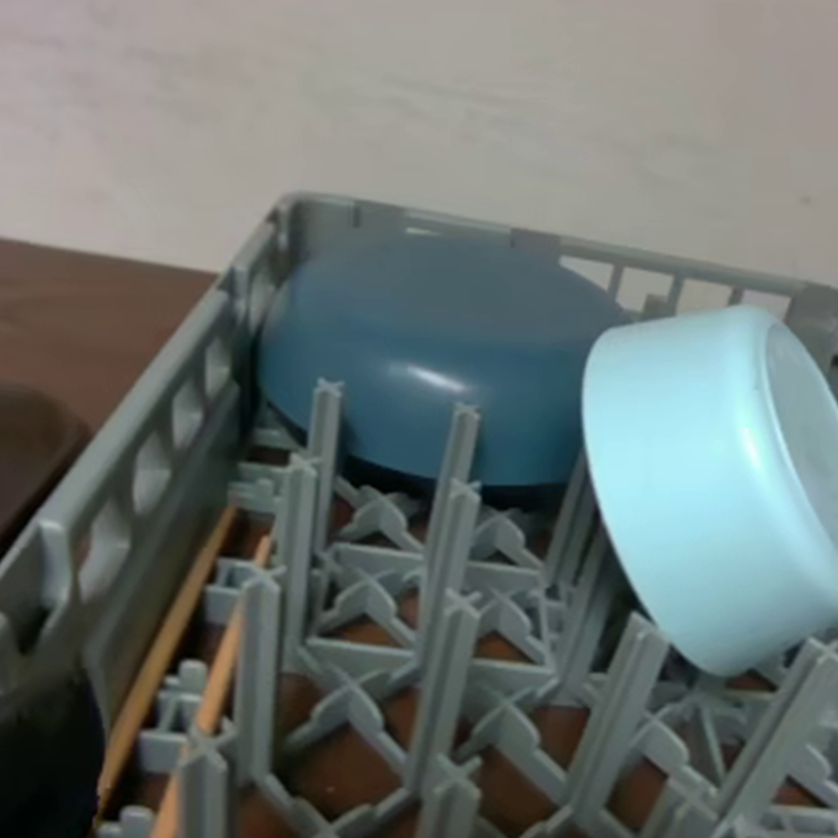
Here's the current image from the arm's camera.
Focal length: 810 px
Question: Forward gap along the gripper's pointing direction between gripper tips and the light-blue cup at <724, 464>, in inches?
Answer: The light-blue cup at <724, 464> is 4.6 inches ahead.

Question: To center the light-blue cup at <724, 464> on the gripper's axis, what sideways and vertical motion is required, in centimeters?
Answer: Shift 5.7 centimeters right and 2.3 centimeters down.

